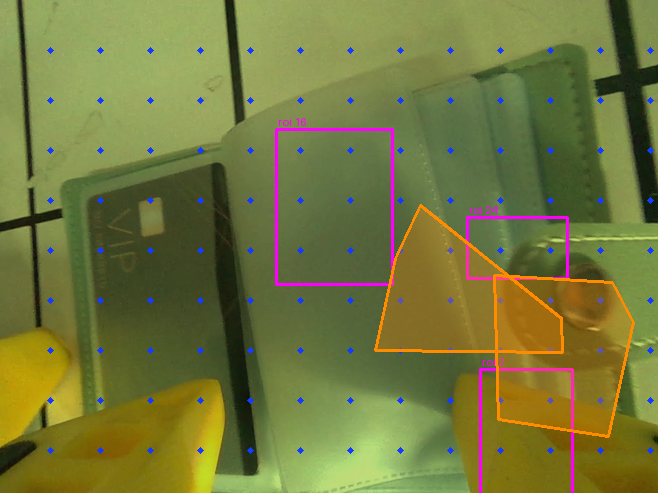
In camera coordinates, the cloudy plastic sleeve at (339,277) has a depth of 95 millimeters.
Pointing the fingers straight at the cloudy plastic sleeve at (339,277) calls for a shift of 0 millimeters to the right and 24 millimeters up.
